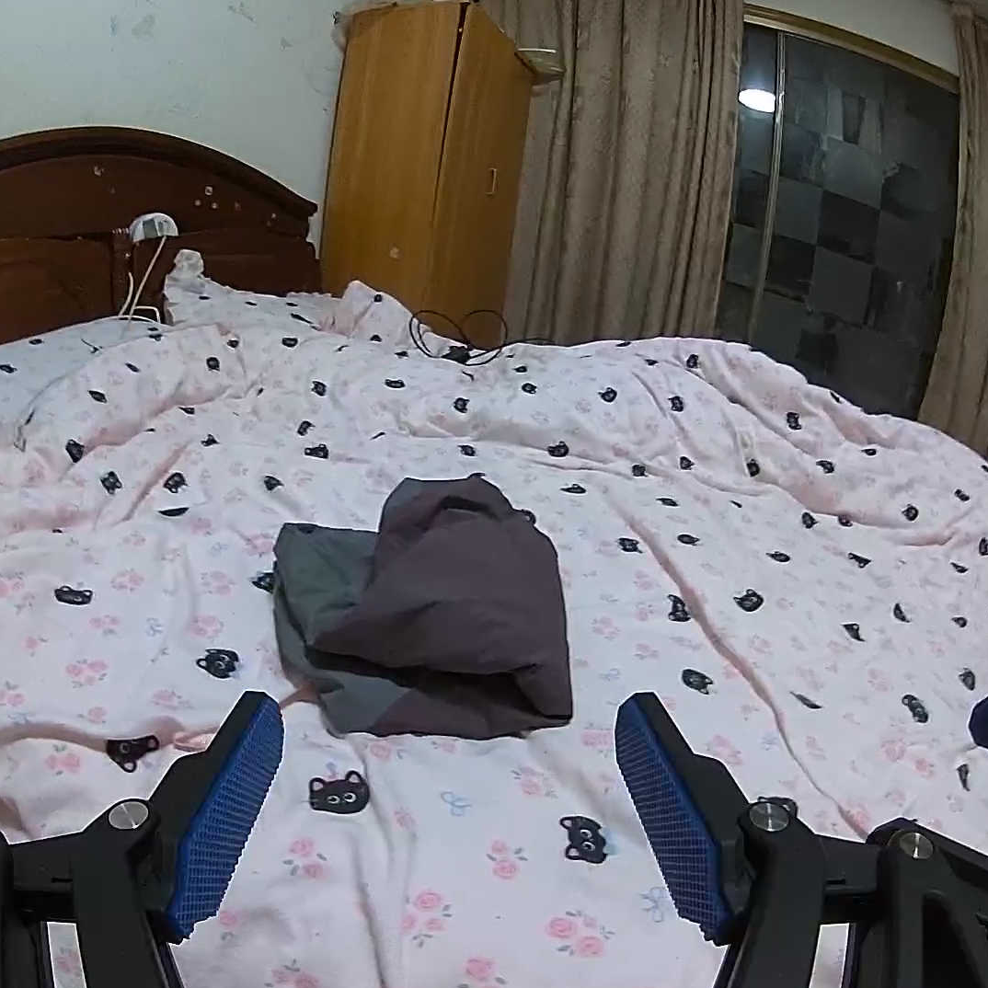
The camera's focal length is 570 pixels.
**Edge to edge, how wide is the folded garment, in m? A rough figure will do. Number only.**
0.19

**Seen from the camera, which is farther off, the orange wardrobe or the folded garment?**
orange wardrobe

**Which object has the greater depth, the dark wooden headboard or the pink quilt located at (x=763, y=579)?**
dark wooden headboard

